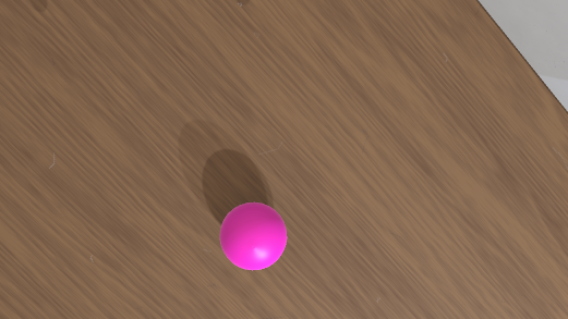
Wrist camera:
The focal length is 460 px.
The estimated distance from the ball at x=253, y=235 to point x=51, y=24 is 17 centimeters.
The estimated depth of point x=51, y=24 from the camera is 27 centimeters.
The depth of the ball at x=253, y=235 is 25 centimeters.
